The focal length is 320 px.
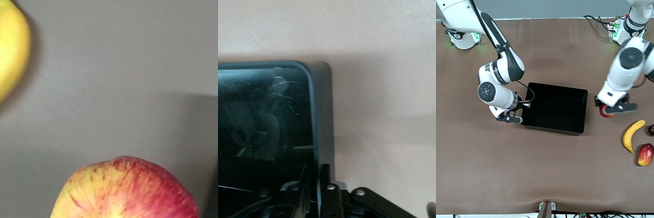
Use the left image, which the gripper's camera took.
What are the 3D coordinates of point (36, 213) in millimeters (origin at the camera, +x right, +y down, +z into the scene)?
(-85, 122, 365)

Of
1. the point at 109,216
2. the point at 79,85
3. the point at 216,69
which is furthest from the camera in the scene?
the point at 79,85

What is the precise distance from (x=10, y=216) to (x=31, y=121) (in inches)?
4.55

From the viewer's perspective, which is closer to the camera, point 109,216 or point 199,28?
point 109,216

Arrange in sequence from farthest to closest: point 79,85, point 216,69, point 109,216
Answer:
point 79,85
point 216,69
point 109,216

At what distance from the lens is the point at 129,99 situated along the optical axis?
1.144ft

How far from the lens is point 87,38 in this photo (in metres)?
0.359

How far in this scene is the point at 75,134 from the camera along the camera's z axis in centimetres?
35.9

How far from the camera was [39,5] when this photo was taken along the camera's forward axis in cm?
37.0

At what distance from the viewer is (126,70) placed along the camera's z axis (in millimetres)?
350

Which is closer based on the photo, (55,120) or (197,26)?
(197,26)

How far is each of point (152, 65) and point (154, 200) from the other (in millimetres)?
242

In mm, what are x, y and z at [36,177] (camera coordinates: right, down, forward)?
(-83, 80, 366)

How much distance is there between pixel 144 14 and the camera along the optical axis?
34.8 cm

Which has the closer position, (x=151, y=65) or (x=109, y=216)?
(x=109, y=216)

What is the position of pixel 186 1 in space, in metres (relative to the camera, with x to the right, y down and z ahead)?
(0.082, -0.114, 0.341)

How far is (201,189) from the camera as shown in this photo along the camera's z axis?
1.089ft

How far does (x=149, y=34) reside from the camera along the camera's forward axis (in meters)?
0.347

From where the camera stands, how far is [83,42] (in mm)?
360

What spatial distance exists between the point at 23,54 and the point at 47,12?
59mm

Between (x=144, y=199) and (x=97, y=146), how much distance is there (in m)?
0.235

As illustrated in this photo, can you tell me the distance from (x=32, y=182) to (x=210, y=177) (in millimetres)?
202
